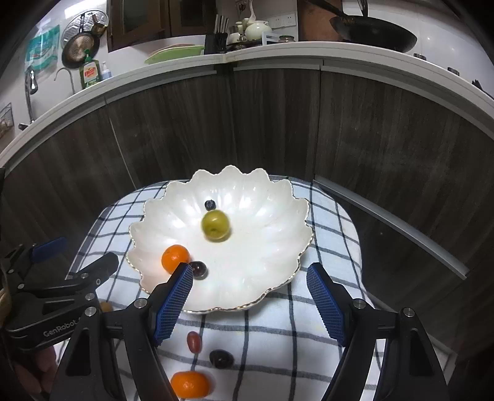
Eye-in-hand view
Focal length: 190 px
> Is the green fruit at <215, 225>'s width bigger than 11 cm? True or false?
false
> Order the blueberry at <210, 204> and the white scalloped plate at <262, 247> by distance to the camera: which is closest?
Closer: the white scalloped plate
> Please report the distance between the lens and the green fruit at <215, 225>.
Maybe 302 mm.
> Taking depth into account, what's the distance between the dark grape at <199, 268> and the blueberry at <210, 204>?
148 mm or so.
